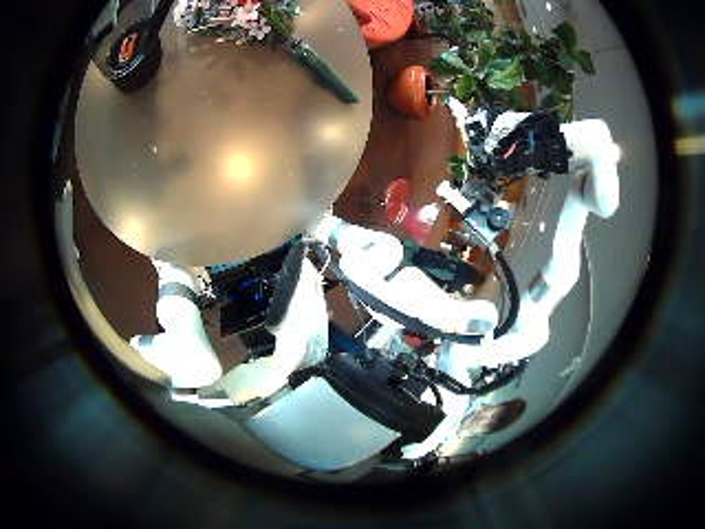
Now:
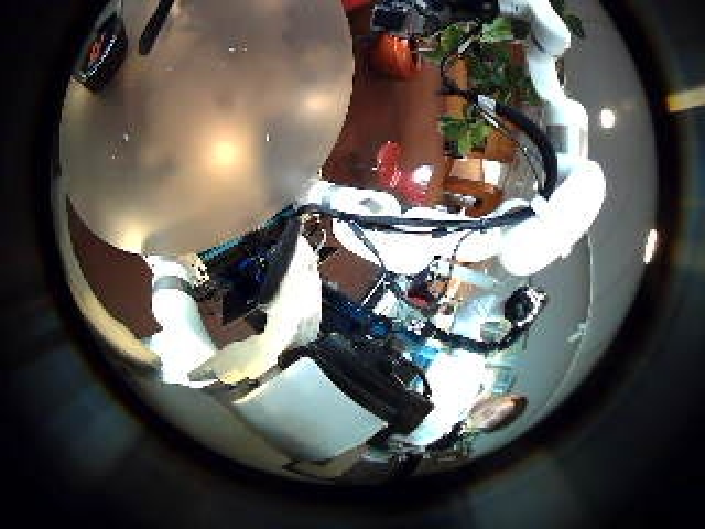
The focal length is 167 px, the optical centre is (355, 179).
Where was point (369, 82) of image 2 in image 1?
[384, 118]
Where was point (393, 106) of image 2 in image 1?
[405, 143]
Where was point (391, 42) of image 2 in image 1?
[407, 83]
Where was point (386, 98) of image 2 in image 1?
[399, 135]
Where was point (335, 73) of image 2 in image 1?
[354, 115]
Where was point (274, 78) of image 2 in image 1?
[299, 118]
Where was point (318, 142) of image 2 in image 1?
[332, 179]
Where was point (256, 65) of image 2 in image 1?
[284, 103]
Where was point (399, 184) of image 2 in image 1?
[406, 219]
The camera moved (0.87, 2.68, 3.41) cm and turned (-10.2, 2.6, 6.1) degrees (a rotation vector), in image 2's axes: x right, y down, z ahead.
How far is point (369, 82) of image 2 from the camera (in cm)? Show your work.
Match in image 1: (384, 118)
Lens distortion: too large to triangulate
Estimated depth ≈ 176.9 cm
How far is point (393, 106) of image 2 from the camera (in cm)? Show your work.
Match in image 1: (405, 143)
Lens distortion: small
Corrected for the turn = (405, 143) rotated by (10.2, -2.6, -6.1) degrees = (394, 106)
Disparity in x = 394 - 393 = 1 px, too small to triangulate
Estimated depth ≈ 230.0 cm
